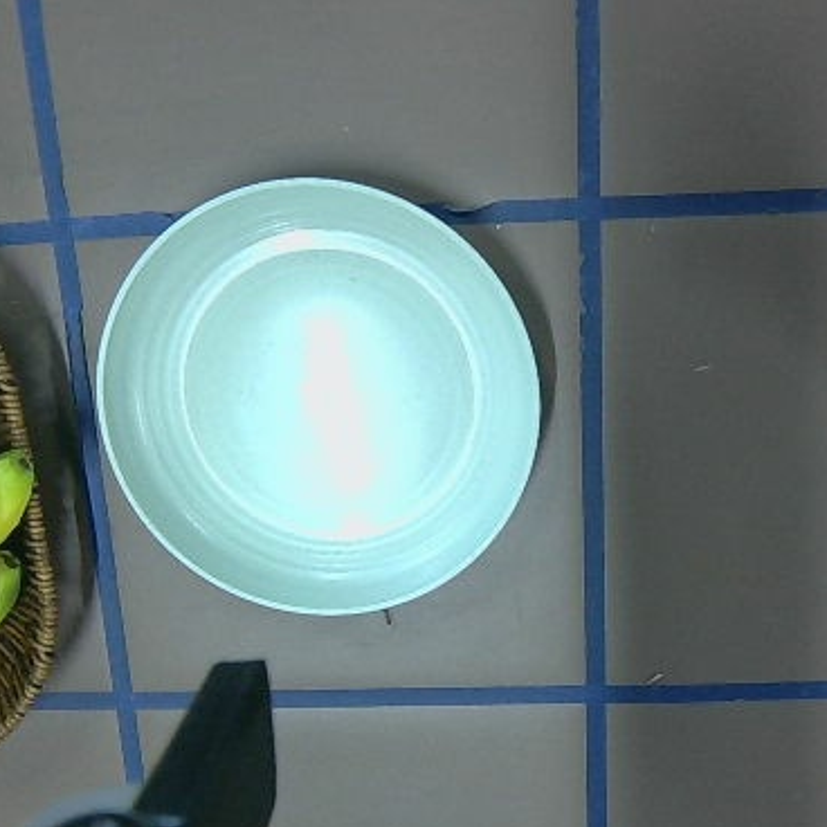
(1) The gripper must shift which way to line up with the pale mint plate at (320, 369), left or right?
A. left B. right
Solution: A
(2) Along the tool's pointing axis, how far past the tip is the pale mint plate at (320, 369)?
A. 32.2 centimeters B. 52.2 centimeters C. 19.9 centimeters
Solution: A
